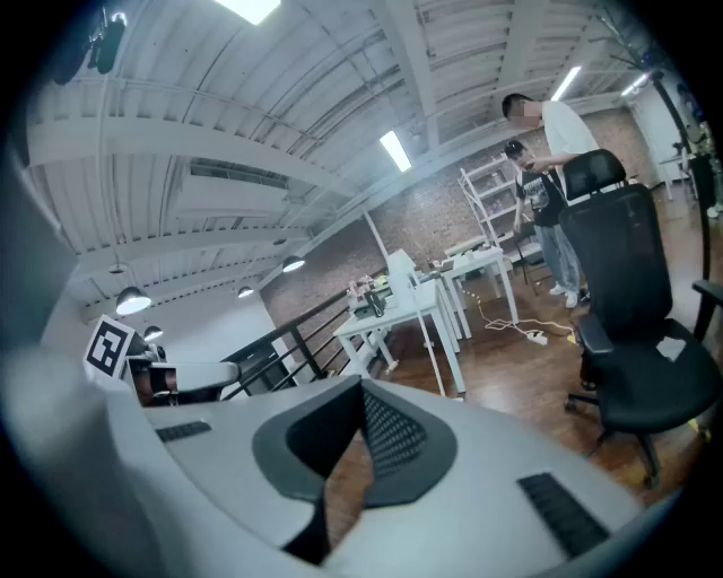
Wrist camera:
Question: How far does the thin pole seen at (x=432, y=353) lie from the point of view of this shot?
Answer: 3.1 feet

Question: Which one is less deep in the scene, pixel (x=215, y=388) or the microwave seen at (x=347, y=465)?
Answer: microwave not found

